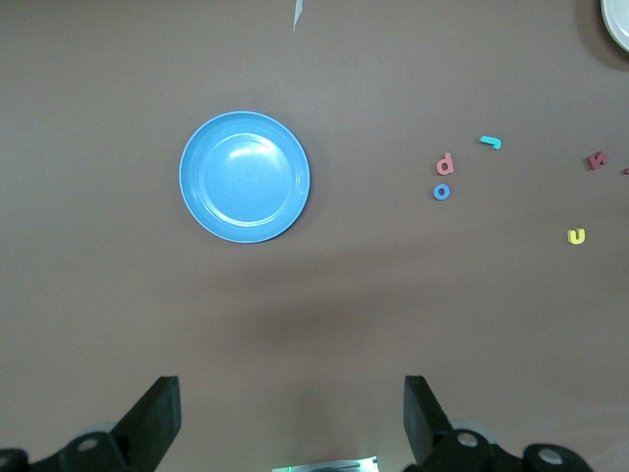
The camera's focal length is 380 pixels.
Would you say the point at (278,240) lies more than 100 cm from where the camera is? no
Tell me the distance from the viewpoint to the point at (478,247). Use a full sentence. The camera is separated from the point at (478,247) by 62.2 cm.
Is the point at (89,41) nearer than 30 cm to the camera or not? no
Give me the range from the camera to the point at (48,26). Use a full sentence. In this image, the depth of the point at (48,26) is roughly 56.2 cm.
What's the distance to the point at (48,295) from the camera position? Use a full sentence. From where the picture was taken, the point at (48,295) is about 63.7 cm away.
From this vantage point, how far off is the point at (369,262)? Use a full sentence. The distance from the camera to the point at (369,262) comes out to 62.6 cm.
